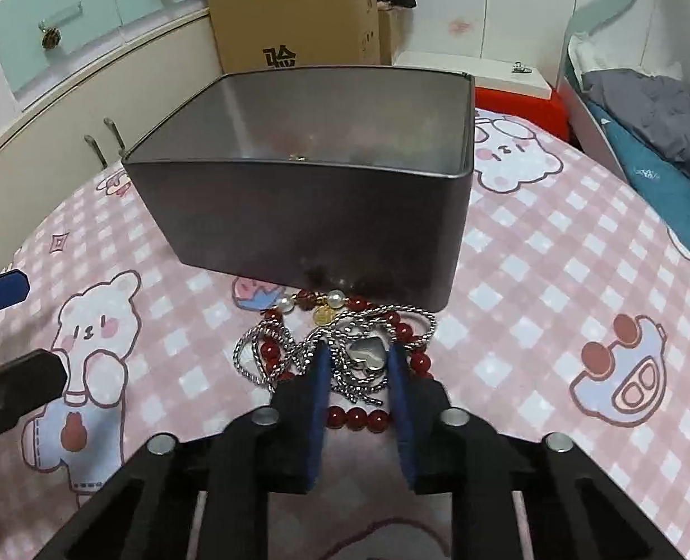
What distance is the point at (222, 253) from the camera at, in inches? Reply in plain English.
The point at (222, 253) has a depth from the camera of 6.0 inches.
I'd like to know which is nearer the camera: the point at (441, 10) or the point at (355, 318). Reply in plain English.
The nearer to the camera, of the point at (441, 10) and the point at (355, 318), is the point at (355, 318).
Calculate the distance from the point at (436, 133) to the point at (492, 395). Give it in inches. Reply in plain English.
Taking depth into account, the point at (436, 133) and the point at (492, 395) are 5.2 inches apart.
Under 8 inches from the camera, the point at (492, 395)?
Yes
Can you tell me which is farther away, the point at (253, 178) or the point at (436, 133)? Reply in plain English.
Between the point at (253, 178) and the point at (436, 133), the more distant from the lens is the point at (436, 133).
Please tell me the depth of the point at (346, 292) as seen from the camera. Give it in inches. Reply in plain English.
The point at (346, 292) lies at roughly 5.8 inches from the camera.
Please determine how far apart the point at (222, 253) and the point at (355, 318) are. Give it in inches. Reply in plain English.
A string stretched from the point at (222, 253) to the point at (355, 318) would measure 2.6 inches.
